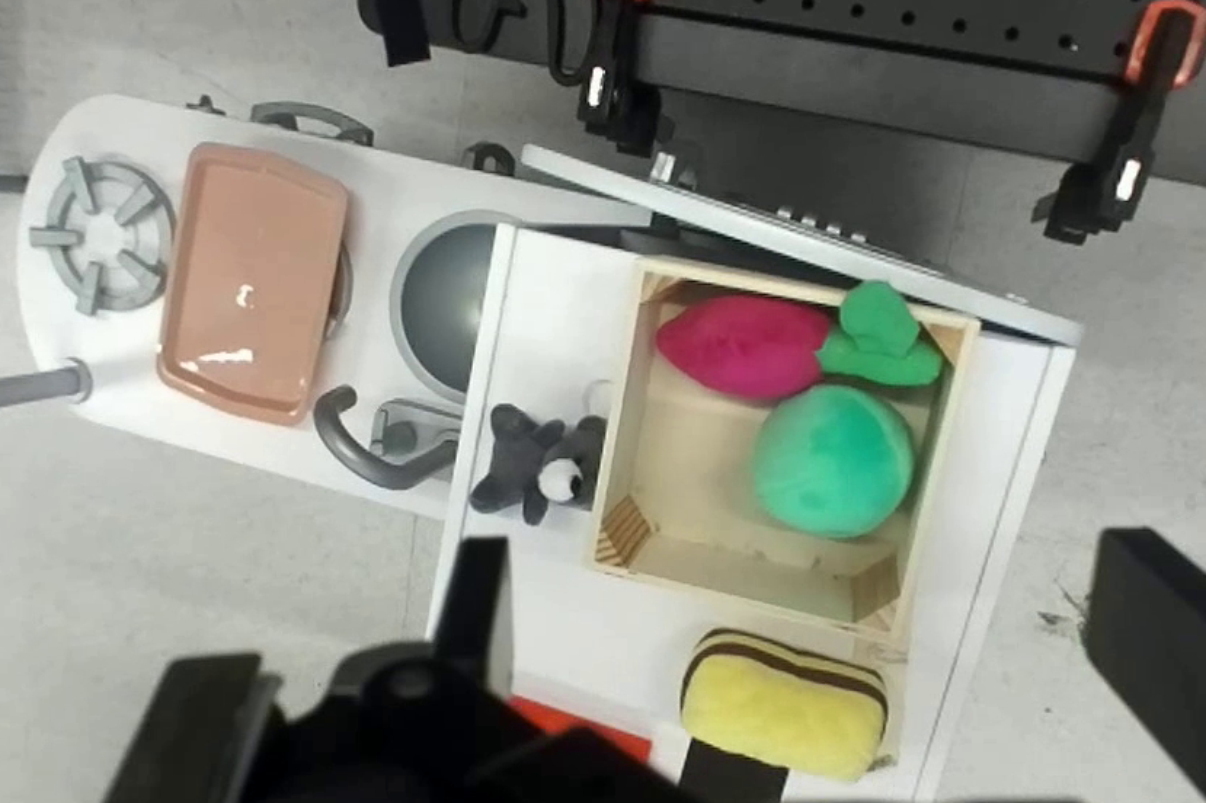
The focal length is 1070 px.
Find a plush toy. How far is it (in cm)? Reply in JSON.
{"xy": [781, 713], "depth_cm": 45.7}
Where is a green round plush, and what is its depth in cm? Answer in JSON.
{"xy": [832, 461], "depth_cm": 41.4}
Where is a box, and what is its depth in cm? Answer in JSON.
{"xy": [688, 485], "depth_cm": 49.7}
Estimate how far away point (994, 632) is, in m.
1.24
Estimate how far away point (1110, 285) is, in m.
1.16
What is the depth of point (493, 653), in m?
0.13
